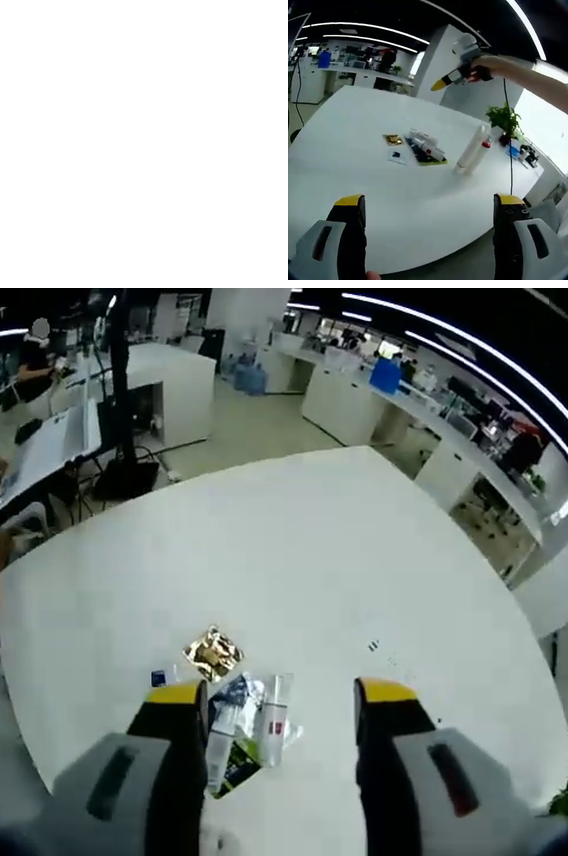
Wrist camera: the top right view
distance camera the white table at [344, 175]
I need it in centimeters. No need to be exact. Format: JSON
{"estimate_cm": 22}

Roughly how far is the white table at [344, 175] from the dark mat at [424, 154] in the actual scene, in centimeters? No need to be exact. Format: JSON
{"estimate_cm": 26}

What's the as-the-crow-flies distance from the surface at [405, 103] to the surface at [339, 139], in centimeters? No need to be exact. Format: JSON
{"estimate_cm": 63}

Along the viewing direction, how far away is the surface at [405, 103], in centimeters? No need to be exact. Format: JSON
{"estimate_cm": 87}

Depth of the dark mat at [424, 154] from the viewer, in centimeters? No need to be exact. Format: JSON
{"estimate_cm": 41}

